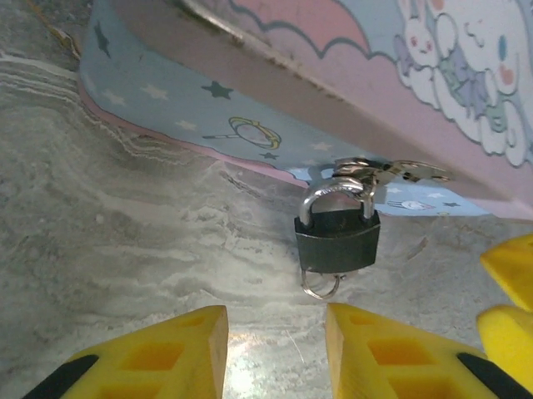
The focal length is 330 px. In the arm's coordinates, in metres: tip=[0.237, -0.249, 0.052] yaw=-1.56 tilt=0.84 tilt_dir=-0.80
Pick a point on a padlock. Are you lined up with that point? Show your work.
Padlock: at (336, 241)
Spot straight below the gripper: (211, 298)
Offset right in the image ~ 0.031 m
Offset up in the image ~ 0.022 m
Image right, in the arm's axes = (cos(yaw), sin(yaw)) = (cos(-1.56), sin(-1.56)) = (0.011, -1.000)
Image up, in the arm's axes = (-sin(yaw), cos(yaw)) = (1.000, 0.011)
Move = offset right * image right + offset up * image up = 0.031 * (0.011, -1.000) + 0.022 * (1.000, 0.011) = (0.022, -0.031) m
Goal = tip + move = (0.237, -0.249) + (0.022, -0.031) = (0.259, -0.280) m
Length of the move = sqrt(0.022**2 + (-0.031)**2) = 0.038 m
Lined up (within 0.02 m)? 0.038 >= 0.02, so no
